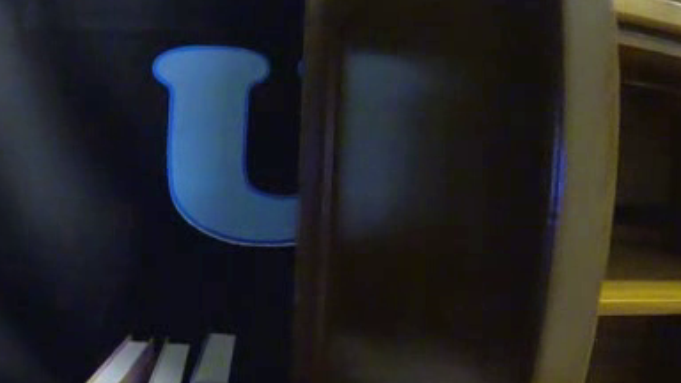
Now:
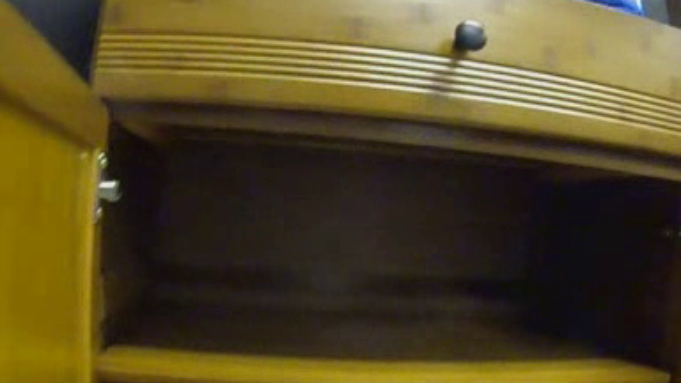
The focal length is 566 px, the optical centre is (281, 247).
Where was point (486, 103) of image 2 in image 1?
out of view
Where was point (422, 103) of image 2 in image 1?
[659, 10]
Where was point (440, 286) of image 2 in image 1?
hidden
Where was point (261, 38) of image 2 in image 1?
out of view
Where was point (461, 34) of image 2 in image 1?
out of view
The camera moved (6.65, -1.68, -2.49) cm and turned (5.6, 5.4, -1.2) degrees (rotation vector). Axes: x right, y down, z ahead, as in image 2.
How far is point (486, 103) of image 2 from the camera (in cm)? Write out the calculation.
In image 1: out of view, so can't triangulate
Estimated depth ≈ 19.0 cm
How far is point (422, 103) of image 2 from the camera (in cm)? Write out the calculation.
In image 1: (659, 10)
Lens distortion: too large to triangulate
Estimated depth ≈ 18.9 cm
